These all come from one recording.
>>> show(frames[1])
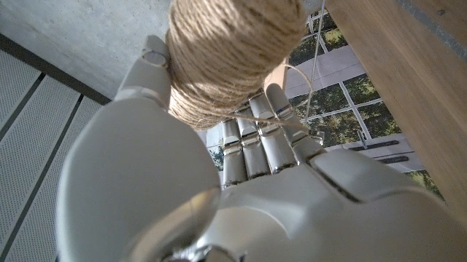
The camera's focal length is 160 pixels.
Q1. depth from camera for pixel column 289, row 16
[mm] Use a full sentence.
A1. The distance from the camera to pixel column 289, row 16 comes out to 77mm.

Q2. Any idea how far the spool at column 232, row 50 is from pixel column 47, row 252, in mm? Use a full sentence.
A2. Between the spool at column 232, row 50 and pixel column 47, row 252, the distance is 1311mm.

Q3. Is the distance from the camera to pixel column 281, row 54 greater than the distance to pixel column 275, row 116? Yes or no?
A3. no

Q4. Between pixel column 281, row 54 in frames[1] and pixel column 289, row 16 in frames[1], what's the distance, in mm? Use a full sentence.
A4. Between pixel column 281, row 54 in frames[1] and pixel column 289, row 16 in frames[1], the distance is 16mm.

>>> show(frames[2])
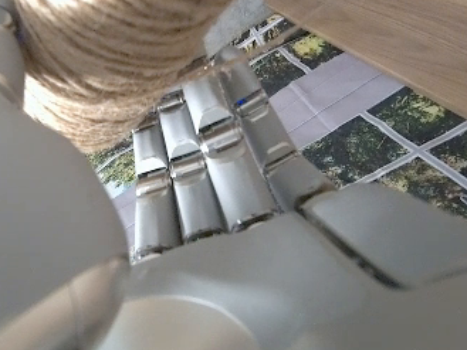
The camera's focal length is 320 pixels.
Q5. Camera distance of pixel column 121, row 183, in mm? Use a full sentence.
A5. Pixel column 121, row 183 lies at roughly 742mm from the camera.

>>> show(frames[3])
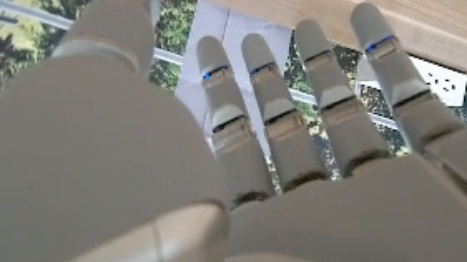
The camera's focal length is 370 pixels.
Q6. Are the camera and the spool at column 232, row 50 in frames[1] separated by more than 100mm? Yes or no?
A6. no

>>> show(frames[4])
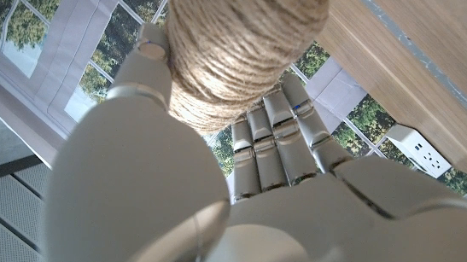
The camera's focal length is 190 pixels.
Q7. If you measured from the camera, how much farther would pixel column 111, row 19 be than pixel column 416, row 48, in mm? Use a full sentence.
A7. Pixel column 111, row 19 is farther from the camera than pixel column 416, row 48 by 337mm.

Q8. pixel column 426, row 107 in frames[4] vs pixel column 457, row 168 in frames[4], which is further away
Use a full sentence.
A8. As for pixel column 426, row 107 in frames[4] and pixel column 457, row 168 in frames[4], the farther away is pixel column 457, row 168 in frames[4].

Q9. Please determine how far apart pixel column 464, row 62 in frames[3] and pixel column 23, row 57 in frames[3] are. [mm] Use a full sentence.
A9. Pixel column 23, row 57 in frames[3] lies at a distance from pixel column 464, row 62 in frames[3] of about 579mm.

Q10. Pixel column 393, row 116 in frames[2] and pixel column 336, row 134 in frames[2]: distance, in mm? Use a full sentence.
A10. Measured in 3D, the distance from pixel column 393, row 116 in frames[2] to pixel column 336, row 134 in frames[2] is 87mm.

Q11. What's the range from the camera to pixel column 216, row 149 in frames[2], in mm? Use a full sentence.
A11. The camera is separated from pixel column 216, row 149 in frames[2] by 122mm.

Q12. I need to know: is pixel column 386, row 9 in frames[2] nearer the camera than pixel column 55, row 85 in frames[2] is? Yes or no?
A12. no

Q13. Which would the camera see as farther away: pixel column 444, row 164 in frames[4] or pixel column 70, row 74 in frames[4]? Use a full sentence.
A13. Depth comparison of pixel column 444, row 164 in frames[4] and pixel column 70, row 74 in frames[4]: the farther is pixel column 70, row 74 in frames[4].

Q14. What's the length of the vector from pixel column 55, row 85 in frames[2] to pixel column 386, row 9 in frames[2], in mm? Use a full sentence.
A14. The distance of pixel column 55, row 85 in frames[2] from pixel column 386, row 9 in frames[2] is about 613mm.

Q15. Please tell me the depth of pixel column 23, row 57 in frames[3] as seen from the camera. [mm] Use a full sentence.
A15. The range from the camera to pixel column 23, row 57 in frames[3] is 462mm.

